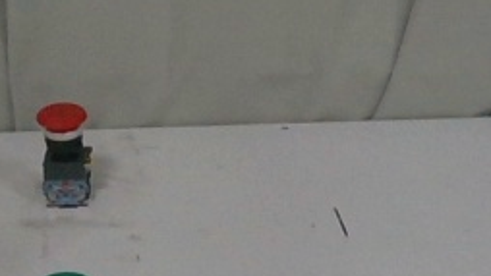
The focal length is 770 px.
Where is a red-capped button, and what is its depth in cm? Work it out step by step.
Position in the image: (64, 116)
Edges: (37, 118), (86, 118)
Apparent size = 86 − 37 = 49 px
True size ≈ 3.6 cm
Depth = focal length × true size ÷ apparent size = 770 × 3.6 ÷ 49 = 56.6 cm
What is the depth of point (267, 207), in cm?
60.5
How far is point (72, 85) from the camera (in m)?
0.68
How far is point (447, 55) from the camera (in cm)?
67.6
